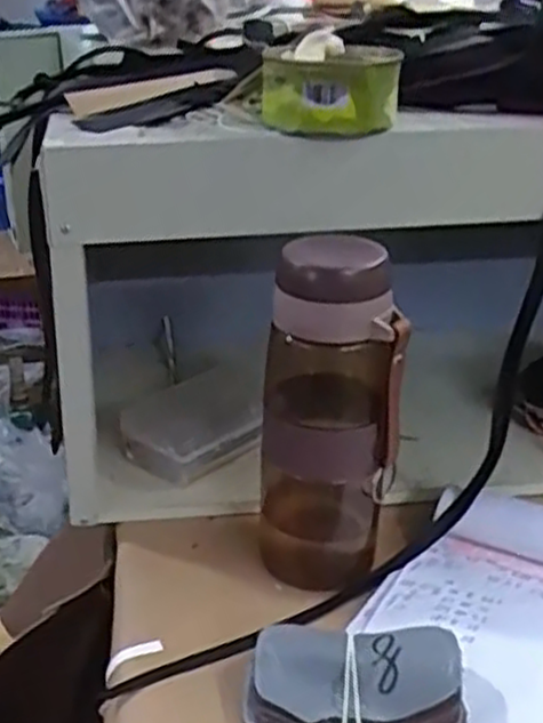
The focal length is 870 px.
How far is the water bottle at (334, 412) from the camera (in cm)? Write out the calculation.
Edge pixels: (347, 234), (311, 590)
Physical span ~ 22.3 cm
Apparent span = sqrt((347 - 311)**2 + (590 - 234)**2) = 358 px
Depth = focal length * physical span / apparent span = 870 * 22.3 / 358 = 54.2 cm
